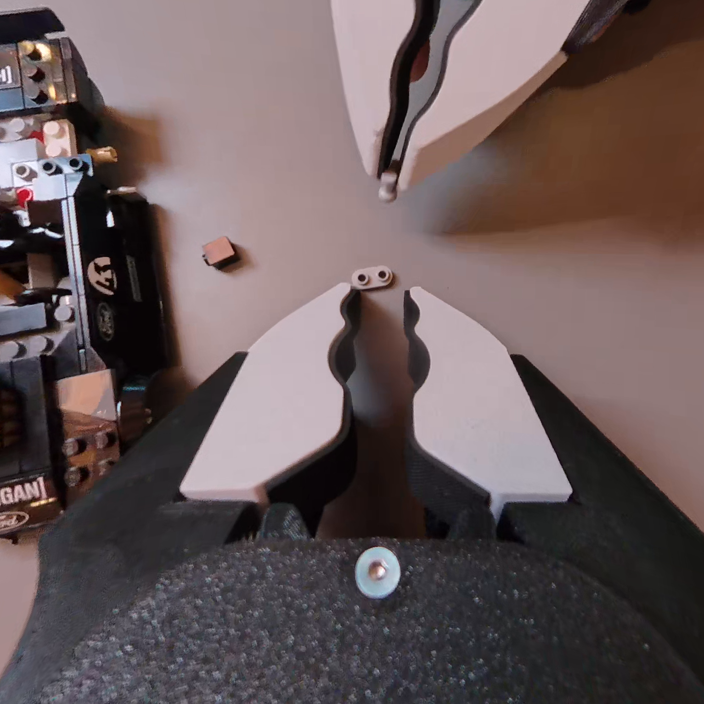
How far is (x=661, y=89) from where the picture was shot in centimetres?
14.4

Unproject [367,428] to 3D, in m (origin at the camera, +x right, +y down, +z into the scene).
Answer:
(0.006, 0.028, 0.144)

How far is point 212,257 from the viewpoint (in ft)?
0.46

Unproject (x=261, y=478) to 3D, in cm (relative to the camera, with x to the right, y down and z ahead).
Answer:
(-1.5, 2.1, 6.8)

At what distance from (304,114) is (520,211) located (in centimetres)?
10.0

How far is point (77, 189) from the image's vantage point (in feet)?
0.40

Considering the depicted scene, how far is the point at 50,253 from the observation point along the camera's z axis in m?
0.14

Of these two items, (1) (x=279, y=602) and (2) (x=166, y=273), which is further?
(2) (x=166, y=273)

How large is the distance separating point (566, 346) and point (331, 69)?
15.3 centimetres

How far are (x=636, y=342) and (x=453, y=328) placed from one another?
9.7 centimetres

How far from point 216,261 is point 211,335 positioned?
0.03m

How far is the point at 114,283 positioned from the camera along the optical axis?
5.19 inches

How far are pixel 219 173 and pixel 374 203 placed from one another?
0.210ft

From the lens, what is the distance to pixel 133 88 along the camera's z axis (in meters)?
0.15

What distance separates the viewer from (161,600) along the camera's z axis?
0.05 metres

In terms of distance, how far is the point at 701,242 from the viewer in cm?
14.2

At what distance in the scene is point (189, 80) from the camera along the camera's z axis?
150 millimetres

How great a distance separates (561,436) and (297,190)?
12.9 centimetres

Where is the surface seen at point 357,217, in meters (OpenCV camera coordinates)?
(0.003, -0.056, 0.147)

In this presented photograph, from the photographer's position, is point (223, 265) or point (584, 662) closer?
point (584, 662)

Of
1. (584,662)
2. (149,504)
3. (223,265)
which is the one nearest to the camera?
(584,662)

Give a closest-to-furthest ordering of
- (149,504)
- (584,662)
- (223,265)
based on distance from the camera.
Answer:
(584,662)
(149,504)
(223,265)

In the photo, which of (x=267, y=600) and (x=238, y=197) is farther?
(x=238, y=197)
